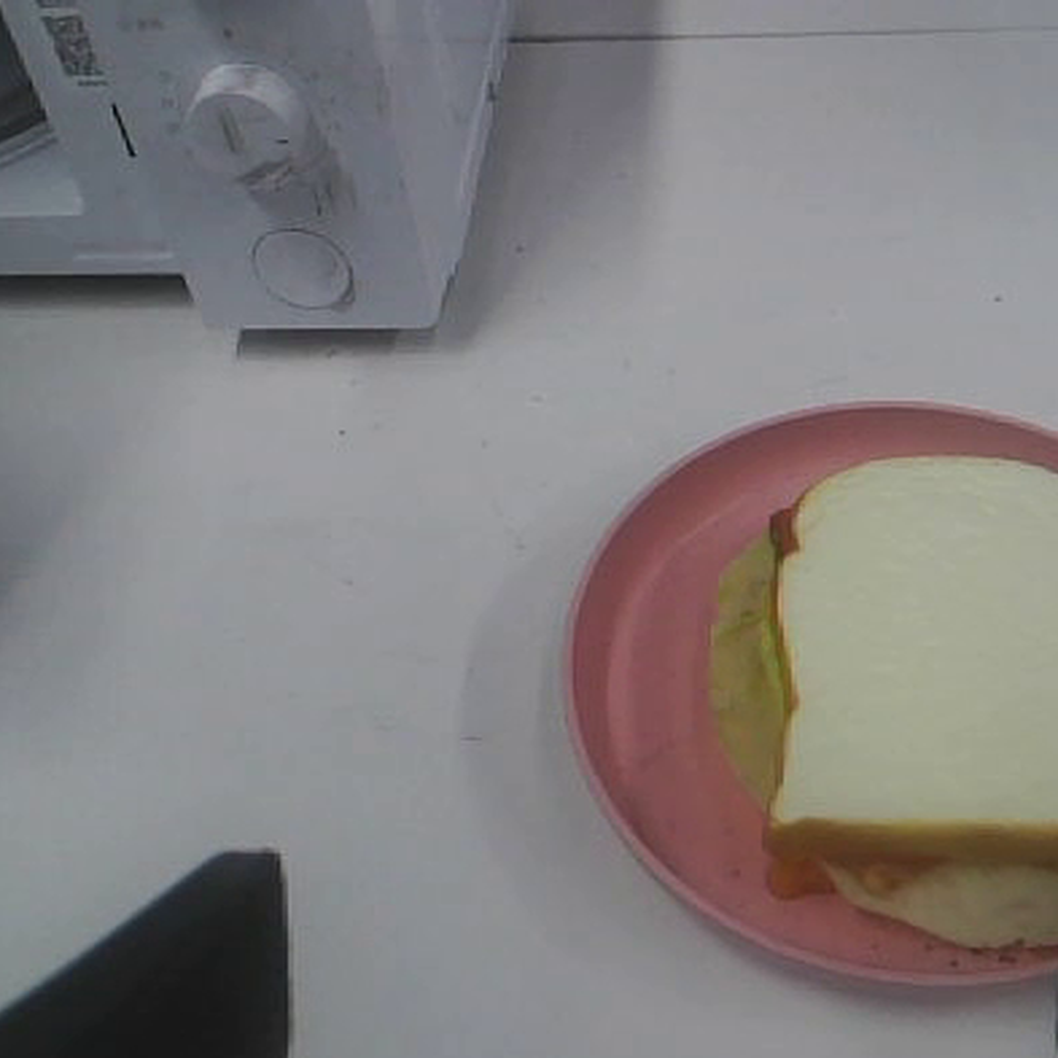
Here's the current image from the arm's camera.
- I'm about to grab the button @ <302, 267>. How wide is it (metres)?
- 0.035 metres
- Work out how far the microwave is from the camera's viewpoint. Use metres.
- The camera is 0.447 metres from the microwave.
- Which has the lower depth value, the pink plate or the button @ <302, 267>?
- I'd say the pink plate.
